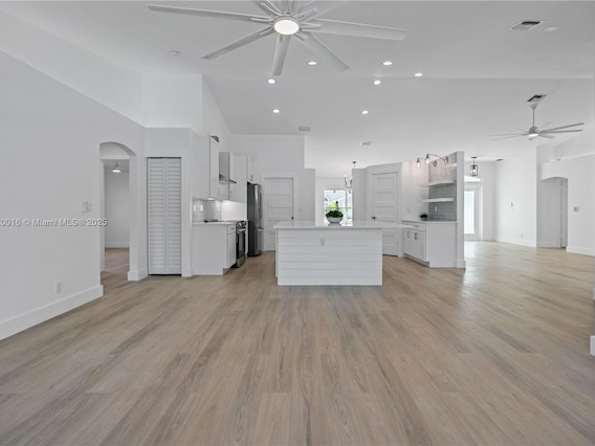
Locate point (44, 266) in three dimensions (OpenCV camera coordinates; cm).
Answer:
(-254, 44, 330)

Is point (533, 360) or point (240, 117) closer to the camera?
point (533, 360)

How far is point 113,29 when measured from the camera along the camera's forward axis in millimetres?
4180

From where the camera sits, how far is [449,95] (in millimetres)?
6679

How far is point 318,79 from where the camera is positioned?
6.10 meters

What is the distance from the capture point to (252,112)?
291 inches

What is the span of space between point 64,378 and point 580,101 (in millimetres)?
9847

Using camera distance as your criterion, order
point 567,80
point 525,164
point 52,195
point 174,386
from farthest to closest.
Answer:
point 525,164, point 567,80, point 52,195, point 174,386

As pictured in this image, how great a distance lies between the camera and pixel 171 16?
385cm

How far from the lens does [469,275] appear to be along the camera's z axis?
550cm

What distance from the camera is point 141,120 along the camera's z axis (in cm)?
578

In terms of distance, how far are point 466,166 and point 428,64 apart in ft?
26.8

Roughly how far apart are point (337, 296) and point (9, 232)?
11.1ft

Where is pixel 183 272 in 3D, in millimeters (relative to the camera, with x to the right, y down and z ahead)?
(-1916, 842, 5466)

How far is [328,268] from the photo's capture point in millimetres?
4698

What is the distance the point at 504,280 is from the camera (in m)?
5.05

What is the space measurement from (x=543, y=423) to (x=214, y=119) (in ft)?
22.2

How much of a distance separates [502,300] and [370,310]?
174 centimetres

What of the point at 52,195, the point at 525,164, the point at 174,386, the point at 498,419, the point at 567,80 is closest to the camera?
the point at 498,419

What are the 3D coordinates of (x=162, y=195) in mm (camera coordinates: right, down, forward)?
(-2286, -473, 5518)

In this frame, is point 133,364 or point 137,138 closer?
point 133,364

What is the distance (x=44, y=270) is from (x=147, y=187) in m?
2.47

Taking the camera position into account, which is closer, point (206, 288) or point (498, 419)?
point (498, 419)
